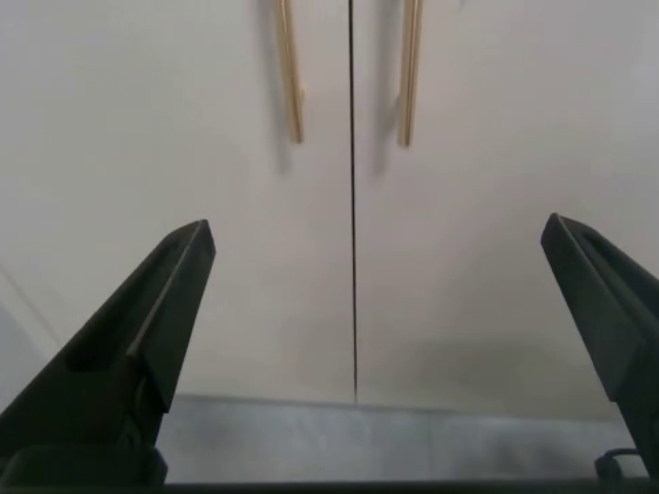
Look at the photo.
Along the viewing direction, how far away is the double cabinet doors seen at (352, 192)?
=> 0.356 meters
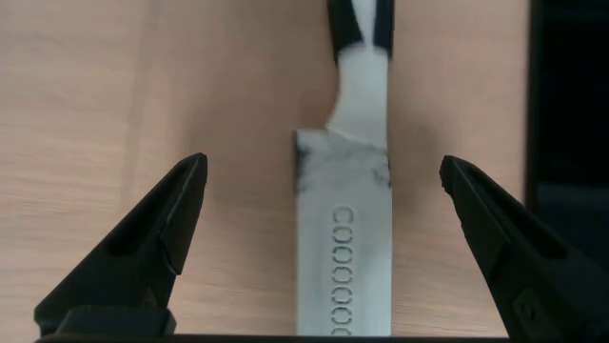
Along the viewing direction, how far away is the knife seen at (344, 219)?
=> 0.146 meters
